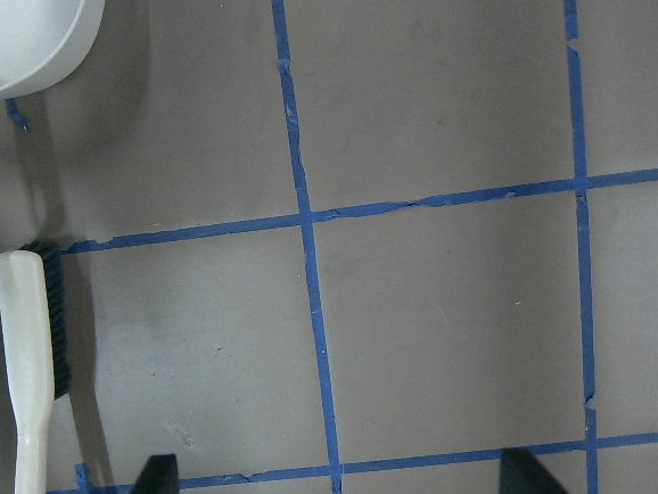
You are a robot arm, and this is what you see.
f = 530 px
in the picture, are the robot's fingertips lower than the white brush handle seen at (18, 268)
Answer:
Yes.
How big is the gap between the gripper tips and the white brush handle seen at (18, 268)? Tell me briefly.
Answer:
It's 0.362 metres.
